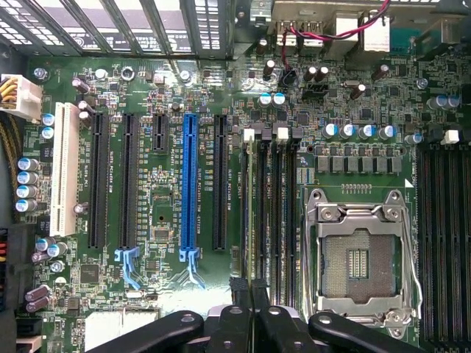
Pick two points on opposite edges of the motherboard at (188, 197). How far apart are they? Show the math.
Actual size ≈ 27.2 cm
Edge pixels: (31, 201), (422, 193)
Apparent size = √((422 - 31)² + (201 - 193)²) = 391 px
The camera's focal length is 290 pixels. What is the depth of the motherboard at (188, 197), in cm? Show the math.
Distance from the camera = focal length · actual size / apparent size = 290 · 27.2 / 391 = 20.2 cm
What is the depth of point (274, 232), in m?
0.20
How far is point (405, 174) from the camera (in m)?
0.21
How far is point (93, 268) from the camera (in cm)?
19.5
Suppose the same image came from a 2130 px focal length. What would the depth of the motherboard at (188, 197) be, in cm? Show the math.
Distance from the camera = focal length · actual size / apparent size = 2130 · 27.2 / 391 = 148.2 cm
